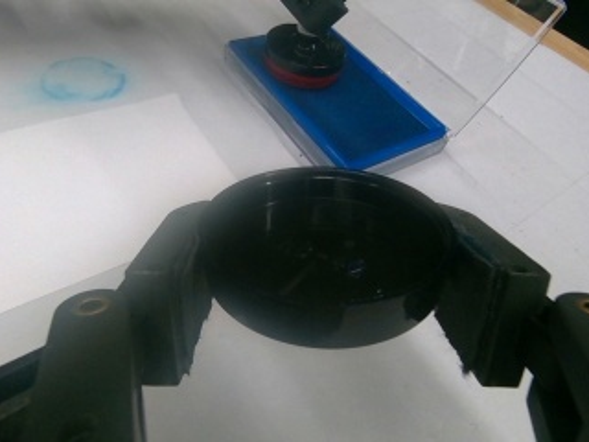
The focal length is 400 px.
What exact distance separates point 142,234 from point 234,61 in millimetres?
142

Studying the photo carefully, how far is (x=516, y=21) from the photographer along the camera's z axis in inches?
8.78

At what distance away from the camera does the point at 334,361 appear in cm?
16.8

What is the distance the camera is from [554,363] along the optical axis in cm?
6.8

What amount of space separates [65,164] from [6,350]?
0.097 metres

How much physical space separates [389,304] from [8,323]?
0.504 feet

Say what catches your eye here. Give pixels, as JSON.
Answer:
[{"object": "black round cap", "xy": [323, 253]}]

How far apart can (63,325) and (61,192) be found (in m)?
0.156

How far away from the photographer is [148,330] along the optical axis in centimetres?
7.1

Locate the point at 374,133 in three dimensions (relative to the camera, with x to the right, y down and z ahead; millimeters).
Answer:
(48, -52, 239)

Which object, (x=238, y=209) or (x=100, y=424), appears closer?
(x=100, y=424)

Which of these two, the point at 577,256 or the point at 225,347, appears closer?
the point at 225,347

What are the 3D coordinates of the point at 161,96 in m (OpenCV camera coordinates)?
(-0.083, -0.078, 0.247)

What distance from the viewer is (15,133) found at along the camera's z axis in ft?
0.690

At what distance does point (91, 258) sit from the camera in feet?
0.576

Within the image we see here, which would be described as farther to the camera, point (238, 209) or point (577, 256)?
point (577, 256)

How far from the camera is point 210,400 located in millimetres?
151

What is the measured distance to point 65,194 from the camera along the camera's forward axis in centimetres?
19.3
